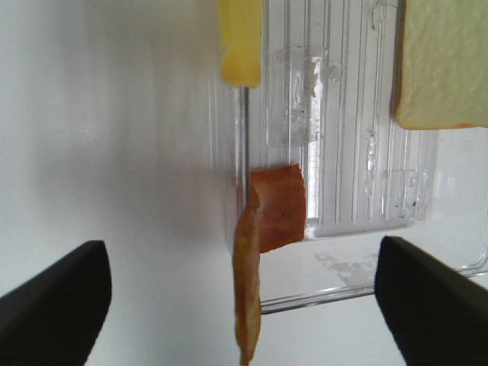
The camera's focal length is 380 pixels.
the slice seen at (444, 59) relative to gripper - right by 9.7 centimetres, up by 5.6 centimetres, forward by 8.4 centimetres
